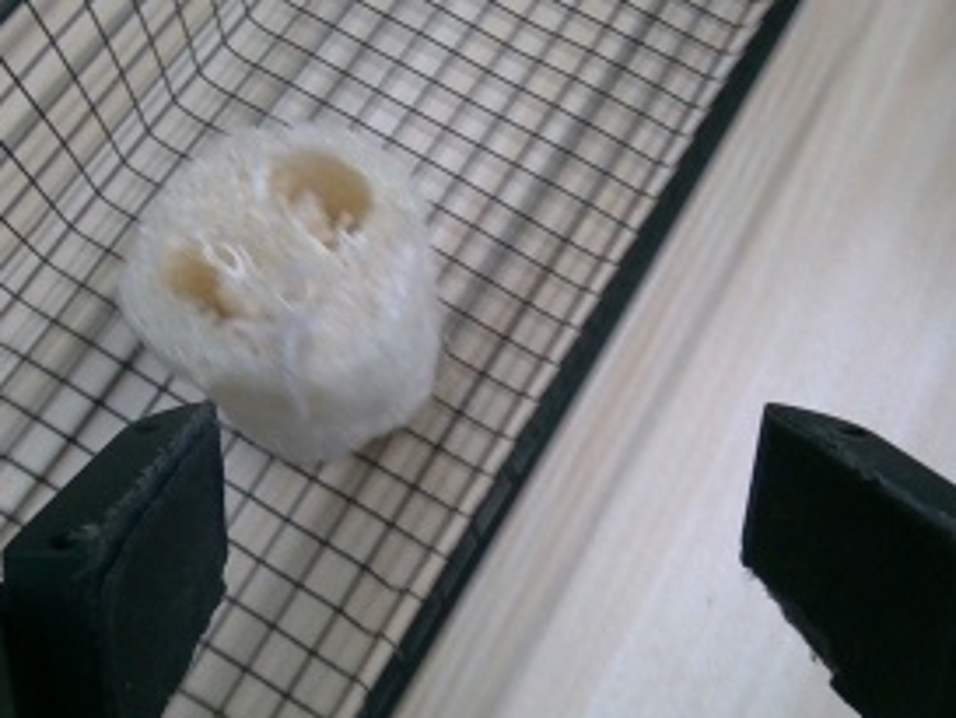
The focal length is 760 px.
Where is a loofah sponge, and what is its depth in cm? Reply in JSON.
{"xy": [278, 278], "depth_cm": 14.0}
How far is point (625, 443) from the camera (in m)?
0.225
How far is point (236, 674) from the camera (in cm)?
20.1
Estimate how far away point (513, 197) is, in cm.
24.2
